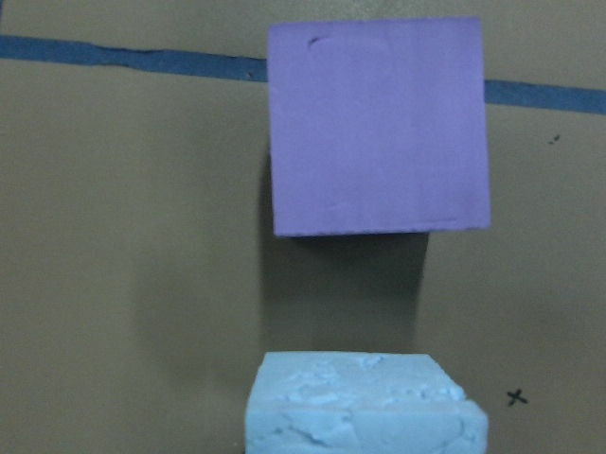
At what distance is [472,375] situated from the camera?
0.179 meters

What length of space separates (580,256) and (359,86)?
0.412ft

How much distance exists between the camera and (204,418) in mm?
178

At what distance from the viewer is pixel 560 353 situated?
0.587ft

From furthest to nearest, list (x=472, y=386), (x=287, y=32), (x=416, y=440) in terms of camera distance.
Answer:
(x=472, y=386)
(x=287, y=32)
(x=416, y=440)

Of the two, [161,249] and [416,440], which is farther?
[161,249]

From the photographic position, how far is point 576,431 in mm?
178

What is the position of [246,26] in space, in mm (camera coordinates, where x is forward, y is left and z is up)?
(184, 24, 84)

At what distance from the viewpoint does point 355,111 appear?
0.400ft

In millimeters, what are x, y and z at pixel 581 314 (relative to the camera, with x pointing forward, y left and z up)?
(179, -114, -37)

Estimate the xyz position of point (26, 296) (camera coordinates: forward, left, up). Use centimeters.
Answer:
(18.0, 11.4, -2.9)

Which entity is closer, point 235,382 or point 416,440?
point 416,440

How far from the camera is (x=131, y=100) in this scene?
0.183 meters

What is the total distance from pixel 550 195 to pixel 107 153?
185mm

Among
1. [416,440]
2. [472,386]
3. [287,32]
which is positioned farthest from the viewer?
[472,386]

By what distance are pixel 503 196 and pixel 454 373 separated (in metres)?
0.075

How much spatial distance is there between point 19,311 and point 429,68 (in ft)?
0.594

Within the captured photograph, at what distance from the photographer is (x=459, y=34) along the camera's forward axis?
0.403 ft

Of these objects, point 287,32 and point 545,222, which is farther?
point 545,222

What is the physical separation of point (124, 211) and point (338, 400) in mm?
122

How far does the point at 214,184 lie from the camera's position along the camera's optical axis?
18.1 centimetres

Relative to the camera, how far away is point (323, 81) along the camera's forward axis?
0.122 metres
